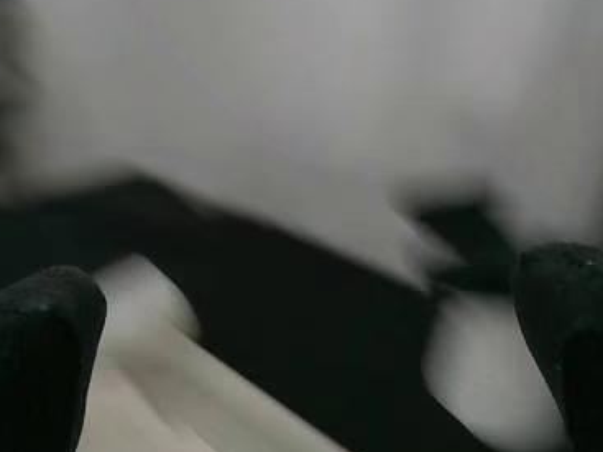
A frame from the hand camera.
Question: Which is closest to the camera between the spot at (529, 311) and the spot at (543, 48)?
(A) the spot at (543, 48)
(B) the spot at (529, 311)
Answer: (B)

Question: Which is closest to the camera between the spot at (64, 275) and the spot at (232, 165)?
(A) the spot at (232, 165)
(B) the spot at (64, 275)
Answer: (B)

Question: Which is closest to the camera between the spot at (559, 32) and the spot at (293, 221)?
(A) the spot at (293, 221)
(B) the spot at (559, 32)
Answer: (B)

